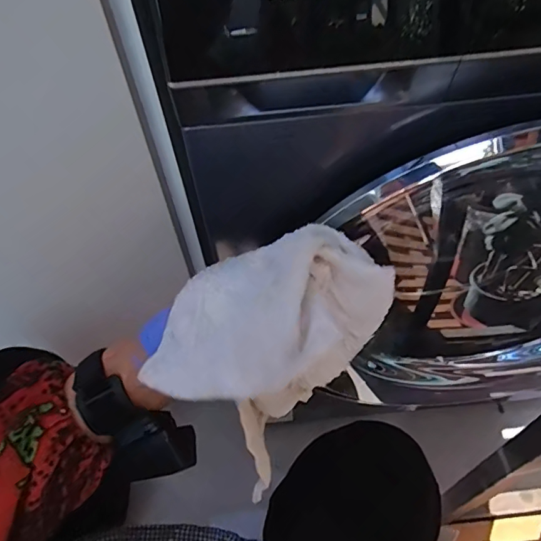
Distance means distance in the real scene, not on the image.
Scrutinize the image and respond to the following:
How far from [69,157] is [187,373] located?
1.837ft

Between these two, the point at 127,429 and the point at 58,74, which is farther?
the point at 58,74

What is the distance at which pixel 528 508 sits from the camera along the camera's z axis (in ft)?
2.03

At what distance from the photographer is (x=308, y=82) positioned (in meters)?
0.32

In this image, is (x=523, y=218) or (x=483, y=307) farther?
(x=483, y=307)

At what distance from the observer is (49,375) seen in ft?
1.06

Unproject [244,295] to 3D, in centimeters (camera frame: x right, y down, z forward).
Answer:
(-1.6, 1.6, 28.9)

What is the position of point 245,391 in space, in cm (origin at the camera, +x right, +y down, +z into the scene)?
(-1.4, 6.5, 24.7)

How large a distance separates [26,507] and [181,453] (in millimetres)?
103

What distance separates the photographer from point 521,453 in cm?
38.8

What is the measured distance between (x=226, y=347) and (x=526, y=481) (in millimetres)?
586

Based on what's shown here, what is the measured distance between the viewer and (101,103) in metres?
0.67

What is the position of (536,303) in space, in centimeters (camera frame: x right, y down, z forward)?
(38.3, 4.8, 66.1)

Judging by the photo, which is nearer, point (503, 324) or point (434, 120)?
point (434, 120)

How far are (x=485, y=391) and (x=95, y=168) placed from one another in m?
0.71

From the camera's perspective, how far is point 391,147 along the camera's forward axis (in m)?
0.39

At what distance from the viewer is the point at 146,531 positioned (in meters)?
0.49

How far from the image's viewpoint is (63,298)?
0.92 meters

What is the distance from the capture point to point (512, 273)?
0.66m

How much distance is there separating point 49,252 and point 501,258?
2.454 ft

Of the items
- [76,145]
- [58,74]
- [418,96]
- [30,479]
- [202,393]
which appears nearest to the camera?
[202,393]

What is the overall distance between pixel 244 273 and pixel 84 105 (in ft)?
1.57

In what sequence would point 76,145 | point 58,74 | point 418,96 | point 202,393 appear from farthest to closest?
point 76,145 > point 58,74 > point 418,96 > point 202,393
